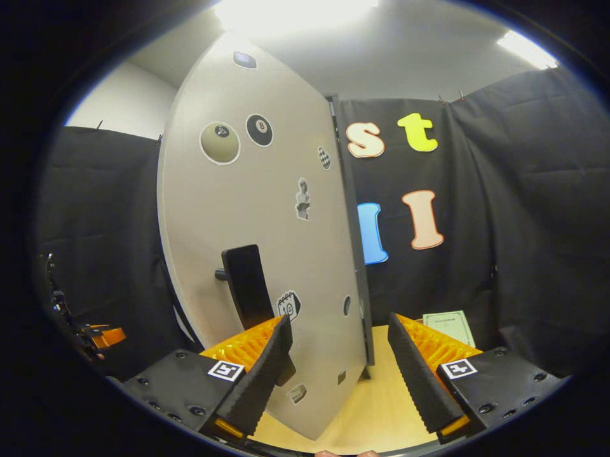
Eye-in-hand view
Estimate how far from the lens the books at x=448, y=324 is. (in millimeters) No need to be exact.
498 millimeters

Range to the surface at x=396, y=165, in millimeters? No need to be exact.
849 millimeters

distance the books at x=448, y=324 and the surface at x=452, y=115
(in millimeters) No need to be exact.
1267 millimeters

Find the distance between the surface at x=382, y=262 and the camera. (in millimeters) No need to be exact.
816 millimeters

Find the depth of the surface at x=438, y=222. (in millimeters) No need to be exact.
793 millimeters

Compute the norm of the vector from the surface at x=403, y=192 to the surface at x=396, y=165. (in millimeters) No need to be exact.
150 millimeters

